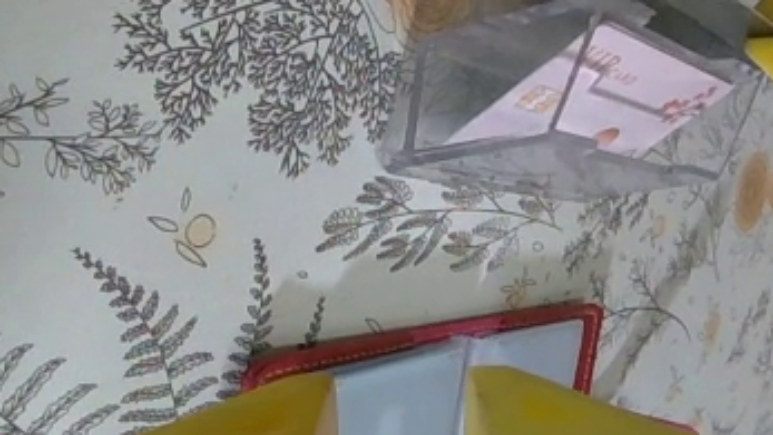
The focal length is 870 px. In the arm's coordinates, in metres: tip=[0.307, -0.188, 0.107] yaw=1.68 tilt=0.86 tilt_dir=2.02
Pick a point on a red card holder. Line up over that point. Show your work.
Red card holder: at (573, 311)
Where the gripper would land: (21, 227)
Error right in the image: about 0.181 m
Error up in the image: about -0.080 m
Image right, in the arm's axes = (cos(yaw), sin(yaw)) = (cos(1.68), sin(1.68)) = (-0.109, 0.994)
Image up, in the arm's axes = (-sin(yaw), cos(yaw)) = (-0.994, -0.109)
Move = error right * image right + error up * image up = 0.181 * (-0.109, 0.994) + (-0.080) * (-0.994, -0.109) = (0.060, 0.189) m
Goal = tip + move = (0.307, -0.188) + (0.060, 0.189) = (0.367, 0.001) m
Length of the move = sqrt(0.060^2 + 0.189^2) = 0.198 m
Lined up before moving (within 0.02 m)? 0.198 >= 0.02, so no
